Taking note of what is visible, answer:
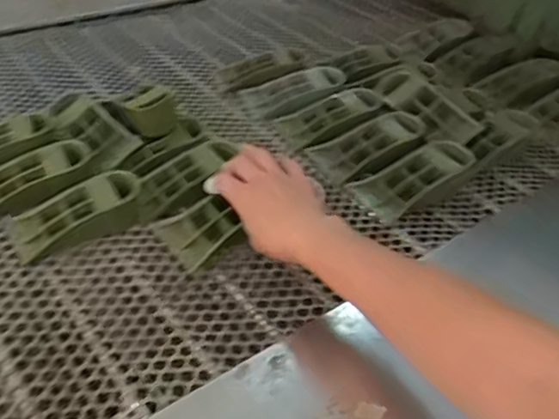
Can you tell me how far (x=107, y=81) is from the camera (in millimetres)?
817

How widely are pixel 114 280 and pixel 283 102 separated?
36.2 centimetres

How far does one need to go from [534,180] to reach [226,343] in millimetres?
445

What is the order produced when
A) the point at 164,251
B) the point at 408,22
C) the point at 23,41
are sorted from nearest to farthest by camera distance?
the point at 164,251 → the point at 23,41 → the point at 408,22

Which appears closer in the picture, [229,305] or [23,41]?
[229,305]

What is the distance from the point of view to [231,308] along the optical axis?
0.507 m

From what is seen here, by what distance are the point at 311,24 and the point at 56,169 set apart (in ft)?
1.992

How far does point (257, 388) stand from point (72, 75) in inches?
23.96

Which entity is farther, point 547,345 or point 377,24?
point 377,24

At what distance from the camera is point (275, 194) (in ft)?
1.614

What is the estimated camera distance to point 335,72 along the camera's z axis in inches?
30.54

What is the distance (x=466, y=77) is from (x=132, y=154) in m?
0.576

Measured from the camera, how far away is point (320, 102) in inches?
30.19

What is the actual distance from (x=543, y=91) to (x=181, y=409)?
0.760m

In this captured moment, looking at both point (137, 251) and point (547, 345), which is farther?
point (137, 251)

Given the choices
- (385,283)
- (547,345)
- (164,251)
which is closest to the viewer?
(547,345)

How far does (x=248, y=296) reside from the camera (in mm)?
522

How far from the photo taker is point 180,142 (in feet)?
2.135

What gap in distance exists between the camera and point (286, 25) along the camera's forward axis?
41.00 inches

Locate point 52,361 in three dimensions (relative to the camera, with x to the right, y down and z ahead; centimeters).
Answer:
(-18.2, 12.3, 44.9)

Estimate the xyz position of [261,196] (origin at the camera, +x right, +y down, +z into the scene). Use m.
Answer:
(-0.016, -0.012, 0.497)

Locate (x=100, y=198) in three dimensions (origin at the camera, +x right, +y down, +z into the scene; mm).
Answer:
(-180, -11, 561)

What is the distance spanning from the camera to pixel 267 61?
2.753 feet
